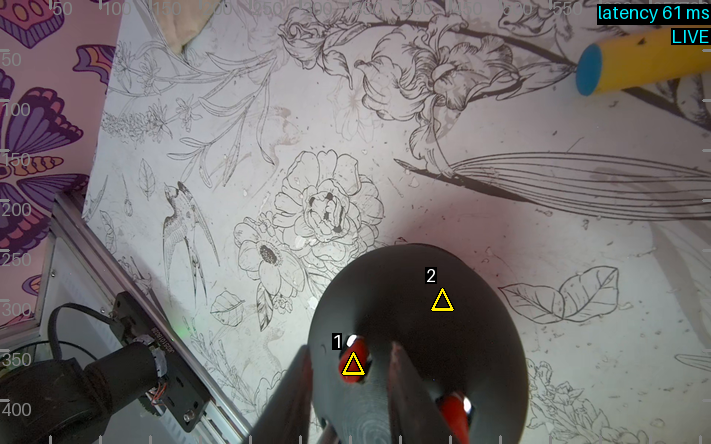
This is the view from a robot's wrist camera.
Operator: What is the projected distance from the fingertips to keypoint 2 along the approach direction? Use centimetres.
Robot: 2.0
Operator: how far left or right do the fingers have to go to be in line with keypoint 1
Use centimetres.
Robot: right 0.1
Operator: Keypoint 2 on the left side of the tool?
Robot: No.
